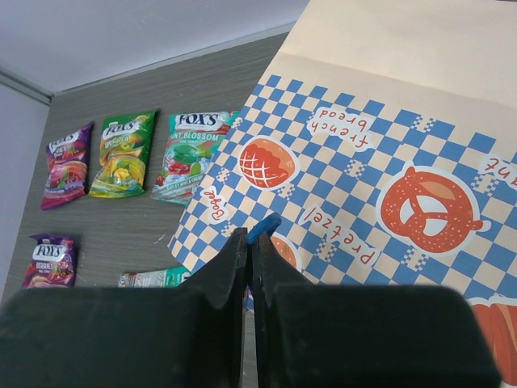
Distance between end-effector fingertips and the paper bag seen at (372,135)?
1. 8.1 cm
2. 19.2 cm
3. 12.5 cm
3
